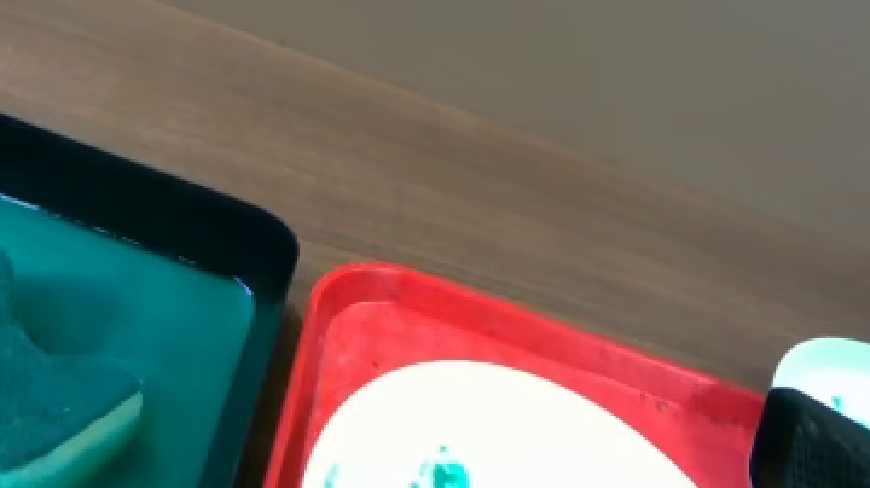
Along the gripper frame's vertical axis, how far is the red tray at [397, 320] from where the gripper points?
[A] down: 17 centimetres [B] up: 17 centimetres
[A] down: 17 centimetres
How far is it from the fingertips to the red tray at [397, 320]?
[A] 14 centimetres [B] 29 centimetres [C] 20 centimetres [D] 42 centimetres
[B] 29 centimetres
